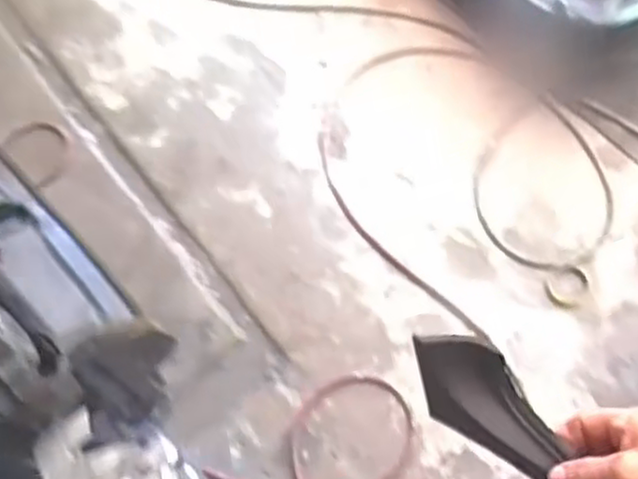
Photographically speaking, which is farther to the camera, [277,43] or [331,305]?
[277,43]

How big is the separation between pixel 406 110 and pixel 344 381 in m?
0.600

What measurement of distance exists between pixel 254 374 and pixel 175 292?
0.728ft

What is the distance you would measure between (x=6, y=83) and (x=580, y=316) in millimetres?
1261

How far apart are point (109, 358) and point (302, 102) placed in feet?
3.164

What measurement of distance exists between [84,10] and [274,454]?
3.414ft

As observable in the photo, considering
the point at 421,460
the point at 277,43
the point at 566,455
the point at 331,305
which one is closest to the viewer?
the point at 566,455

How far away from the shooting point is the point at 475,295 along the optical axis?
1.437 meters

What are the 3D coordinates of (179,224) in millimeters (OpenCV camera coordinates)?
(-273, -27, 1538)

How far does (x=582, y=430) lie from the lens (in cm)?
50.1

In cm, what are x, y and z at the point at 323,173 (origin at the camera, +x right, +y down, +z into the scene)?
(1.4, -13.2, 155.1)

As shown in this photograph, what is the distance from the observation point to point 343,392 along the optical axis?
1.399m

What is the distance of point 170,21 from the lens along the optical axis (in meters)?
1.712

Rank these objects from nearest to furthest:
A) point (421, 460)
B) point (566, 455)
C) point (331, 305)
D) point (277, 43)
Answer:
point (566, 455)
point (421, 460)
point (331, 305)
point (277, 43)

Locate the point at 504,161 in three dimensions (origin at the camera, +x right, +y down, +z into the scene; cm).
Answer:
(39.2, -16.3, 154.8)

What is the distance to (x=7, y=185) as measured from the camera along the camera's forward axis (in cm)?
114.3

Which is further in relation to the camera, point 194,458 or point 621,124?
point 621,124

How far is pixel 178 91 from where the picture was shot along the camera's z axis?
64.37 inches

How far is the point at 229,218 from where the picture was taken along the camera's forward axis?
153.9cm

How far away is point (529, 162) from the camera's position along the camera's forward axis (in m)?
1.532

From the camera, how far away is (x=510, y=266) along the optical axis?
57.10 inches

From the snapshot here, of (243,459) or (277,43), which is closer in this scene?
(243,459)

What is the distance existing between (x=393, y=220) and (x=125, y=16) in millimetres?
741
